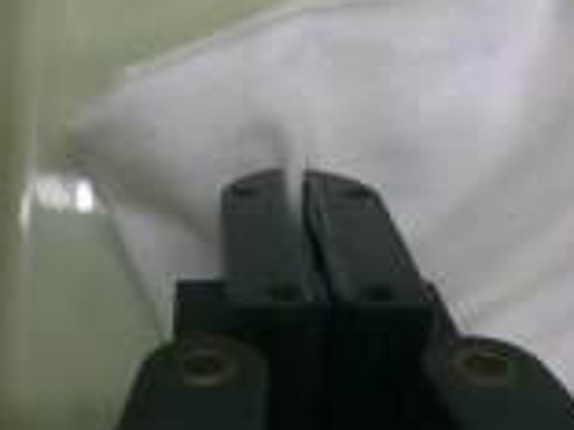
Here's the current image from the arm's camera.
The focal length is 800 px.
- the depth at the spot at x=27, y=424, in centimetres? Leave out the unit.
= 11.1
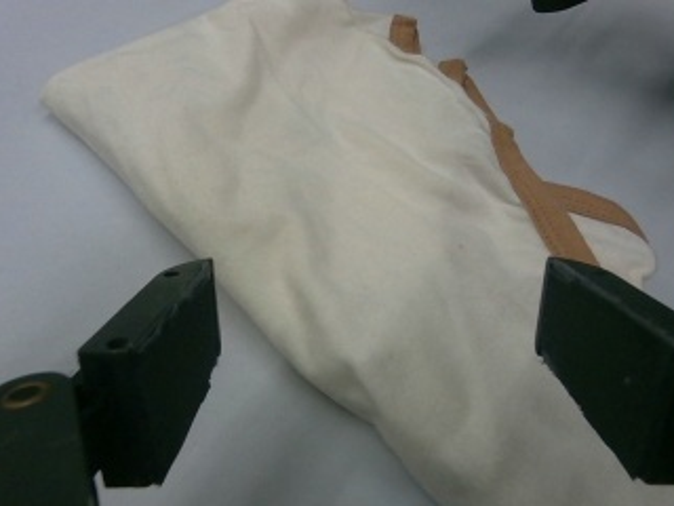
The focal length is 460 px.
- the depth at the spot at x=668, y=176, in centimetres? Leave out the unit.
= 20.7
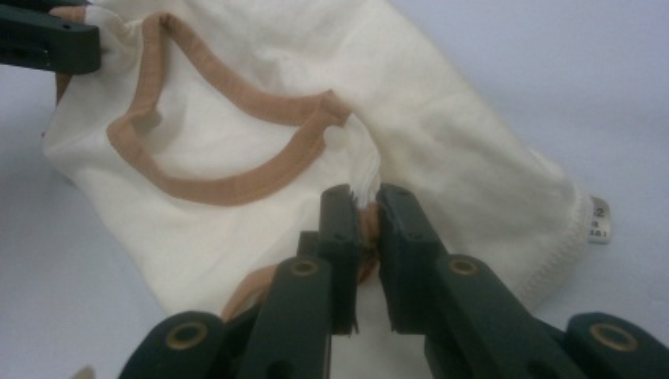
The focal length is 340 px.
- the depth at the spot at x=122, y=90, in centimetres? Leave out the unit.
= 17.4
